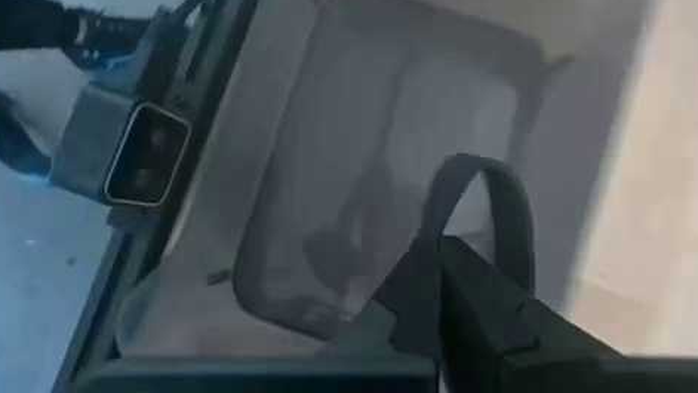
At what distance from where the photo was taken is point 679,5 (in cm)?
22.2

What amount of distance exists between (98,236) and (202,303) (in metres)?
0.064

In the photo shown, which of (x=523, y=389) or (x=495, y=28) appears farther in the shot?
(x=495, y=28)

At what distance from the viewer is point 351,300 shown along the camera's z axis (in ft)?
0.766

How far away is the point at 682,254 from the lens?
0.218 metres

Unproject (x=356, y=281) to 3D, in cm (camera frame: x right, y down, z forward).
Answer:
(0.4, 4.0, 23.4)

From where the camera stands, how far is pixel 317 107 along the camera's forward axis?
0.778 feet

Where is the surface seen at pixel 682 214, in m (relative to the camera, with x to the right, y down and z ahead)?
(0.160, 0.009, 0.219)

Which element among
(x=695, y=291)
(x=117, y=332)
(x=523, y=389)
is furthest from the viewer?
(x=117, y=332)

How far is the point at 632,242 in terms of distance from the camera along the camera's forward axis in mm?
221

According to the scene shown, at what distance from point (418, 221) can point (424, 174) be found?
23 mm

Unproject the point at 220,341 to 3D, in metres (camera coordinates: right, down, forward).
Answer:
(-0.062, 0.070, 0.239)

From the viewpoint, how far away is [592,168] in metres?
0.224

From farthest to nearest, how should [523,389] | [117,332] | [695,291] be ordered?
1. [117,332]
2. [695,291]
3. [523,389]

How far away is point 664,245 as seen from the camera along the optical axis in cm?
21.9

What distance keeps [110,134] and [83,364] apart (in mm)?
126

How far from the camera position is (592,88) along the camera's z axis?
22.5 cm

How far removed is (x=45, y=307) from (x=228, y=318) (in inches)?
3.76

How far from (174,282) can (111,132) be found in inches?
3.39

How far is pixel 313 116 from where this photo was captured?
0.237 m

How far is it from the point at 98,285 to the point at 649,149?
27.8 cm
